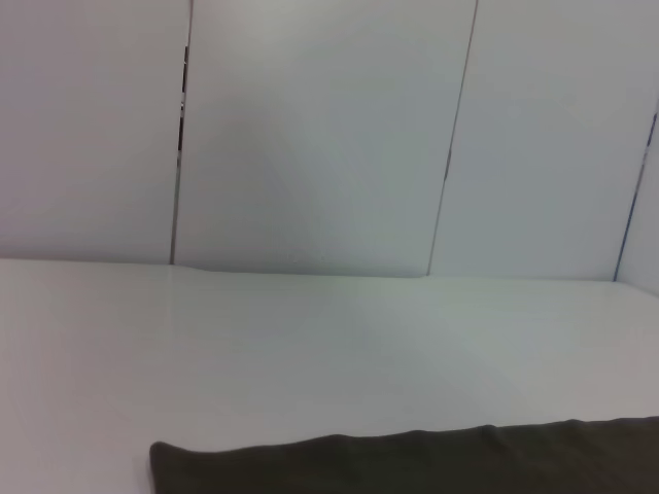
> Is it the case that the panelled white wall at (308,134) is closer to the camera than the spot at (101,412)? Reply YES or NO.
NO
